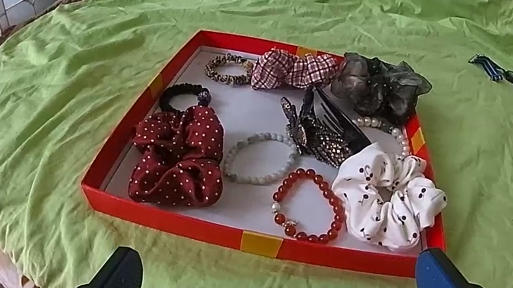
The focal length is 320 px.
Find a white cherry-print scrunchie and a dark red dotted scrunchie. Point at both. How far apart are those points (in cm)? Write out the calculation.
White cherry-print scrunchie: at (388, 204), depth ≈ 22.2 cm
Dark red dotted scrunchie: at (178, 162), depth ≈ 23.1 cm
Gap across the image ≈ 15.6 cm
Depth gap = 23.1 - 22.2 = 0.9 cm
Distance = sqrt(gap across the image^2 + depth gap^2) = sqrt(15.6^2 + 0.9^2) = 15.6 cm
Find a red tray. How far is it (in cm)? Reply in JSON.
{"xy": [186, 230], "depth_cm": 20.8}
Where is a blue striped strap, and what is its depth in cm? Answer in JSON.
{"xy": [512, 74], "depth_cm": 51.9}
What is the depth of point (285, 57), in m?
0.303
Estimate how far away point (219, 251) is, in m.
0.210
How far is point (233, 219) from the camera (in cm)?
22.9
